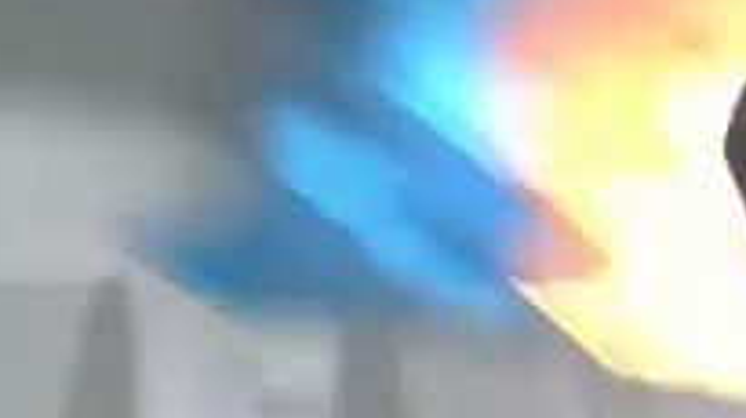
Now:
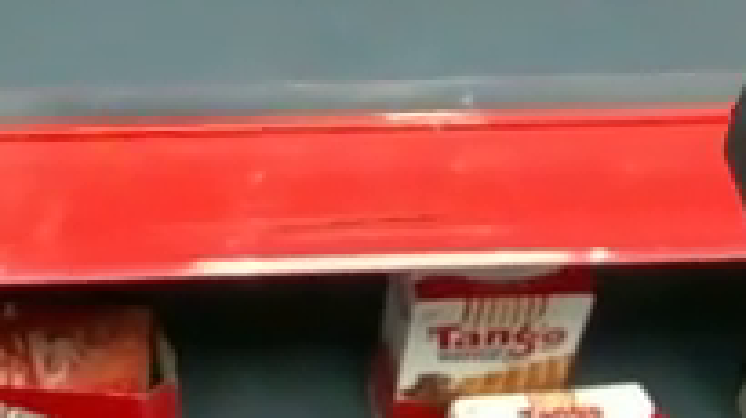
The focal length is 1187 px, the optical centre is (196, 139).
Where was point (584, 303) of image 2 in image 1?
out of view
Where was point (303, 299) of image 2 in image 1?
hidden
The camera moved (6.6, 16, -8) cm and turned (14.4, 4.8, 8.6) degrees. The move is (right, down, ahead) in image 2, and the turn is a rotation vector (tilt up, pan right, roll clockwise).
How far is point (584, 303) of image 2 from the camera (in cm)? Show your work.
Match in image 1: out of view, so can't triangulate
Estimated depth ≈ 64.2 cm
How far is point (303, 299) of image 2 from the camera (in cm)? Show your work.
Match in image 1: hidden, so can't triangulate
Estimated depth ≈ 76.6 cm
